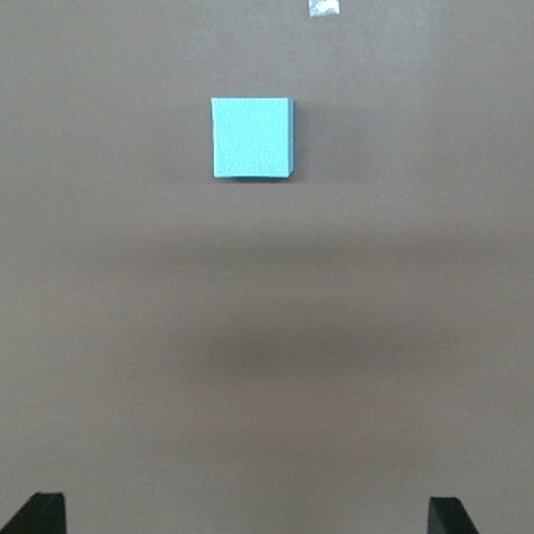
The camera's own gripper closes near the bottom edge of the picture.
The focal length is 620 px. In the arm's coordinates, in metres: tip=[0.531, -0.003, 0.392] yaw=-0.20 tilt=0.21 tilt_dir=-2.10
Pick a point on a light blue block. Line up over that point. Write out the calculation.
Light blue block: at (254, 140)
Spot straight below the gripper: (307, 216)
Gap right in the picture ≈ -0.039 m
Gap up in the picture ≈ 0.072 m
Picture right, in the arm's axes = (cos(yaw), sin(yaw)) = (cos(-0.20), sin(-0.20)) = (0.980, -0.199)
Picture up, in the arm's axes = (-sin(yaw), cos(yaw)) = (0.199, 0.980)
Move = gap right × picture right + gap up × picture up = -0.039 × (0.980, -0.199) + 0.072 × (0.199, 0.980) = (-0.024, 0.078) m
New position = tip + move = (0.531, -0.003) + (-0.024, 0.078) = (0.507, 0.075) m
Distance to move = √((-0.024)² + 0.078²) = 0.082 m
Lined up before the move (within 0.02 m)? 0.082 ≥ 0.02, so no
